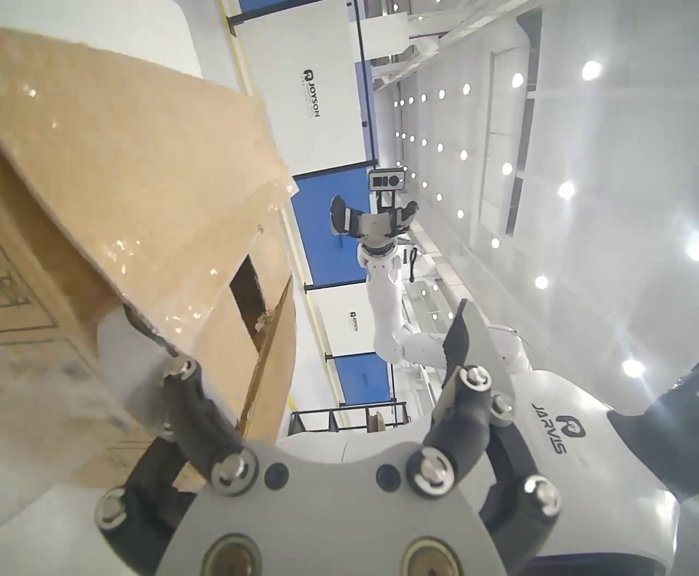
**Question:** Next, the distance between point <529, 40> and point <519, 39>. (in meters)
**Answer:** 0.22 m

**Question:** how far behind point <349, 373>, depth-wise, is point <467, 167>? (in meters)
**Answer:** 1.43 m

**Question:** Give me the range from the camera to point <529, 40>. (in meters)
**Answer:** 3.74 m

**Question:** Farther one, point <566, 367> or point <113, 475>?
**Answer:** point <566, 367>

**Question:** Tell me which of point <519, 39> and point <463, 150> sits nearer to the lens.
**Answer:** point <519, 39>

